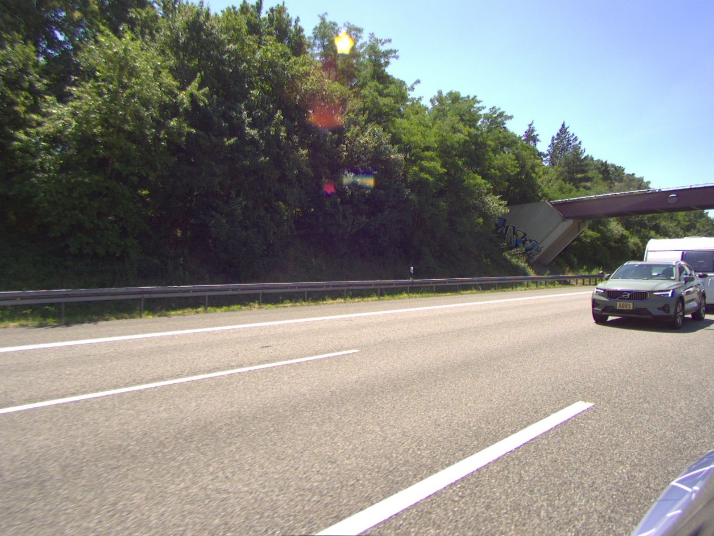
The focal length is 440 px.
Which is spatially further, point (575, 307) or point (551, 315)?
point (575, 307)

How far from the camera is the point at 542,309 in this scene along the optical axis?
1461 centimetres

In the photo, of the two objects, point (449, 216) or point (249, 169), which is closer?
point (249, 169)

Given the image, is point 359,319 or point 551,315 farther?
point 551,315

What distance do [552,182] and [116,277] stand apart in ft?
175

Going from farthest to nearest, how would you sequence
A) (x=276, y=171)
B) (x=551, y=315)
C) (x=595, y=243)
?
(x=595, y=243), (x=276, y=171), (x=551, y=315)

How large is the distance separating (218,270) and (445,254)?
60.9 feet

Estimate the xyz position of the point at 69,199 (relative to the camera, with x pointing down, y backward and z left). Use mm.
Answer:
(-2242, -14591, 9846)

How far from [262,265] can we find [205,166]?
4.66m

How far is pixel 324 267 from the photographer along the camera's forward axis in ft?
73.1

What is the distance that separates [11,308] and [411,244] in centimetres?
2189

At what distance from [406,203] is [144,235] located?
13.9m

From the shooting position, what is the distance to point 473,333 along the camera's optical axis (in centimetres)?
959

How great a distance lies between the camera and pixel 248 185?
783 inches

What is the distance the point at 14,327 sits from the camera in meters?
9.54

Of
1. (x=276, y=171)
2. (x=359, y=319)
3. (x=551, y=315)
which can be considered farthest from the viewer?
(x=276, y=171)

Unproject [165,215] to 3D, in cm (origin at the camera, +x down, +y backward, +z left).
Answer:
(-241, -2062, 912)

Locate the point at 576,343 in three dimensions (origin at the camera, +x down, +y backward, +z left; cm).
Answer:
(134, -846, -404)

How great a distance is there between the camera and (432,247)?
99.2 feet

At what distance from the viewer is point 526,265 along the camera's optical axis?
37.2m

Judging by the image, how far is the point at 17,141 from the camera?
13490mm

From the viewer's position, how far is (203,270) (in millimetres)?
18043

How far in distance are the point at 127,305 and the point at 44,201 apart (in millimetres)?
4322
